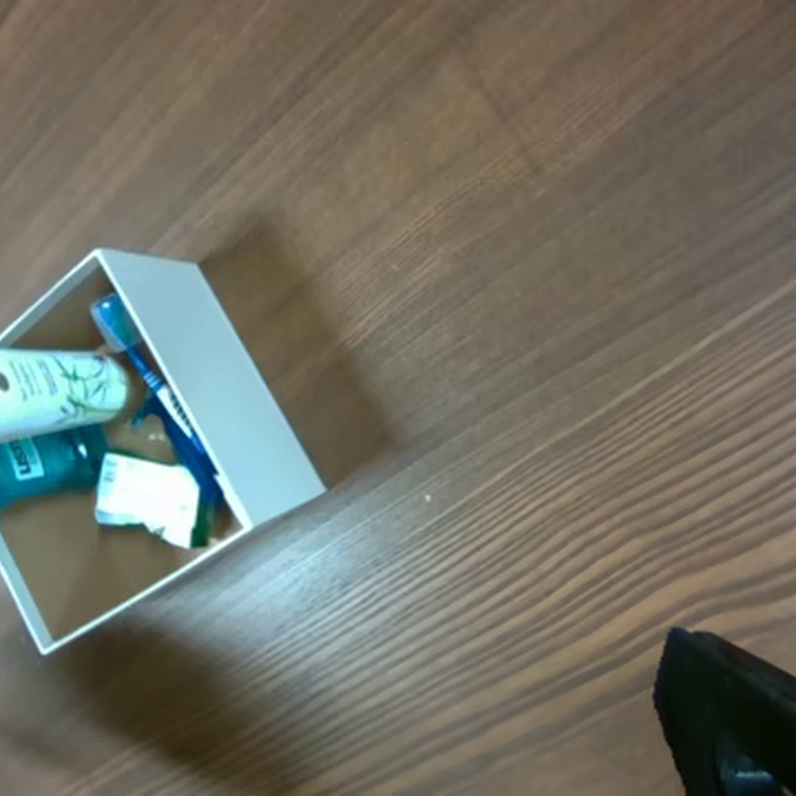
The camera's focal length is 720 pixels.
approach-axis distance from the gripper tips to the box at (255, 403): 345mm
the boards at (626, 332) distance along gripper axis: 308mm
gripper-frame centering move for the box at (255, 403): 51mm to the left, 125mm down
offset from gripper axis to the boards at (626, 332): 163mm to the right, 63mm down
